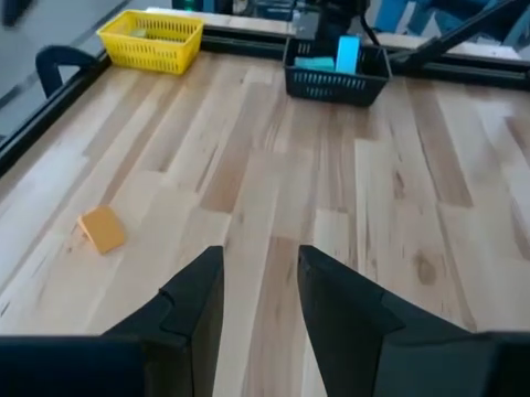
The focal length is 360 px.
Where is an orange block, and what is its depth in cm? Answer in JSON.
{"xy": [101, 225], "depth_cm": 34.5}
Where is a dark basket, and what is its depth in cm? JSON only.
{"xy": [336, 87], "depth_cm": 51.8}
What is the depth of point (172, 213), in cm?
38.1
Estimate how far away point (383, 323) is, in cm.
6.1
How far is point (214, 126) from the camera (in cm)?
48.9
